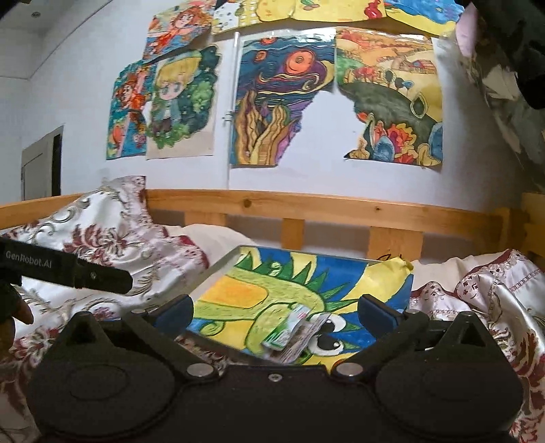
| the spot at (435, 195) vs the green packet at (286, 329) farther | spot at (435, 195) |
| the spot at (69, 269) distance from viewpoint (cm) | 11.5 |
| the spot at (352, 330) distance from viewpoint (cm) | 33.0 |
